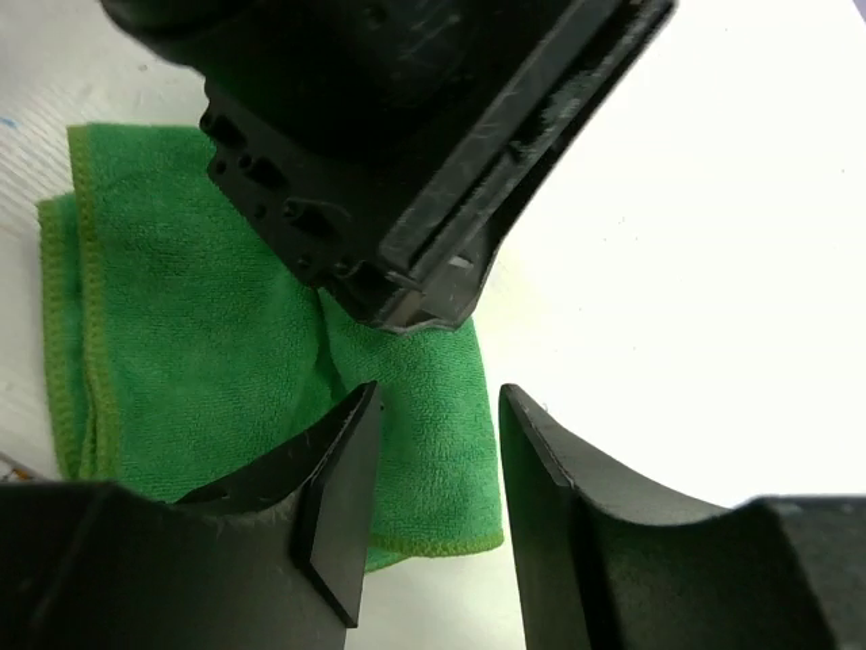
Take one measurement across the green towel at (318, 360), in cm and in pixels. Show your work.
Physical span ≈ 15.4 cm
Edges: (43, 277), (488, 412)
Span in the image = sqrt((488 - 43)^2 + (412 - 277)^2) = 465 px
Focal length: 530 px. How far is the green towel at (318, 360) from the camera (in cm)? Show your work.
Depth = focal length * physical span / span in the image = 530 * 15.4 / 465 = 17.6 cm
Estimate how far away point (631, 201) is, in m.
0.325
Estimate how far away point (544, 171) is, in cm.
13.9
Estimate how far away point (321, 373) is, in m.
0.198
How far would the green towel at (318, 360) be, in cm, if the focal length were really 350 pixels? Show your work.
Depth = focal length * physical span / span in the image = 350 * 15.4 / 465 = 11.6 cm
